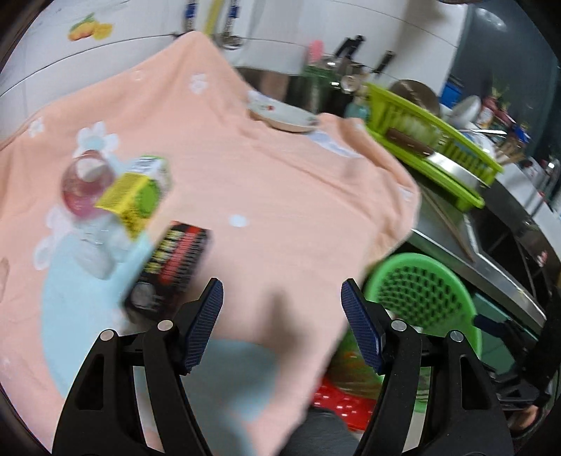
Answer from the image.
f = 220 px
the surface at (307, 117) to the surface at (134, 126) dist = 43.1cm
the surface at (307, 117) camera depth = 53.4cm
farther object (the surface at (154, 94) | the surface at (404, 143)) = the surface at (404, 143)
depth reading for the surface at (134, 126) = 31.9cm
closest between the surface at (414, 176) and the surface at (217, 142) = the surface at (217, 142)
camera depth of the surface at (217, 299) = 10.6cm
